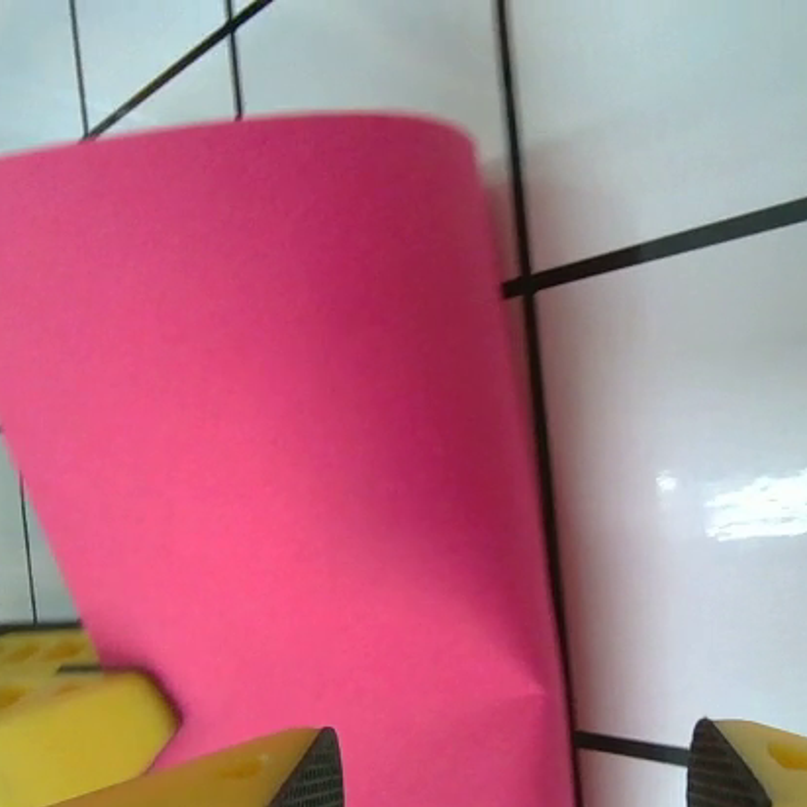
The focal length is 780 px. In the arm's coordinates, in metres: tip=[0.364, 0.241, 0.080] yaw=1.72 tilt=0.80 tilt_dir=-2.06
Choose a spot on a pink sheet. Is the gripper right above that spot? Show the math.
Pink sheet: pixel (236, 337)
Where the gripper would land: (742, 651)
Gap right in the picture ≈ -0.063 m
Gap up in the picture ≈ 0.059 m
Picture right, in the arm's axes = (cos(yaw), sin(yaw)) = (cos(1.72), sin(1.72)) = (-0.149, 0.989)
Picture up, in the arm's axes = (-sin(yaw), cos(yaw)) = (-0.989, -0.149)
Move = gap right × picture right + gap up × picture up = -0.063 × (-0.149, 0.989) + 0.059 × (-0.989, -0.149) = (-0.049, -0.071) m
Target = tip + move = (0.364, 0.241) + (-0.049, -0.071) = (0.315, 0.170) m
Distance to move = √((-0.049)² + (-0.071)²) = 0.086 m
Lined up (within 0.02 m)? 0.086 ≥ 0.02, so no
